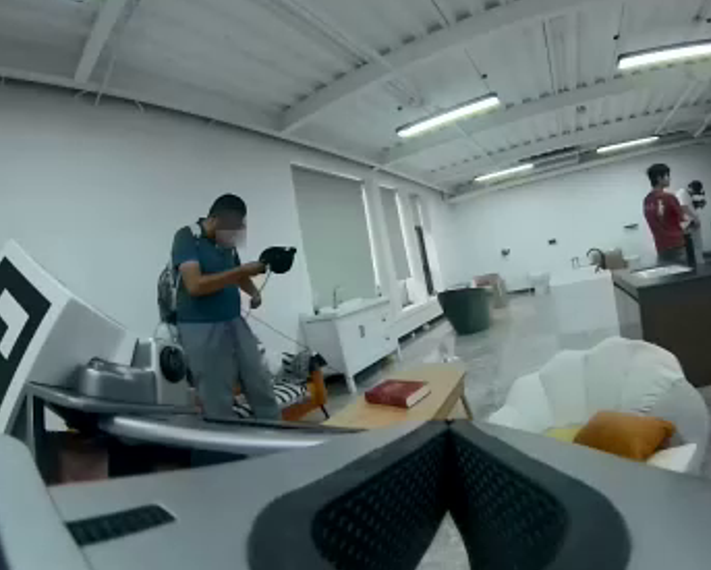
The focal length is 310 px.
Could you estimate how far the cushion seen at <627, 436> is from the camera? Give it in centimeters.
66 centimeters.
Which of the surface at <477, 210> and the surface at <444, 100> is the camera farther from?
The surface at <477, 210>.
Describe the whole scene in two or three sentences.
A bright, spacious room with white walls and ceiling strip lights is seen through a wide-angle camera. A man with a backpack stands on the left looking down at a black object in his hands, while other people stand in the distance on the right. Between them are a wooden table, a white padded chair with an orange cushion, a white cabinet and a large dark green tub.
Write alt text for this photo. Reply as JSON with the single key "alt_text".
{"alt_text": "Wide-angle view of a white room where a man in a teal shirt and grey trousers holds a black object, with a wooden table, a pale padded chair and other people in the background."}
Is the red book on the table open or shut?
Shut, lying flat
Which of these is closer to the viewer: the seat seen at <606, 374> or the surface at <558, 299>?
The seat seen at <606, 374>.
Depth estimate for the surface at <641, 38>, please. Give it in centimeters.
166 centimeters.
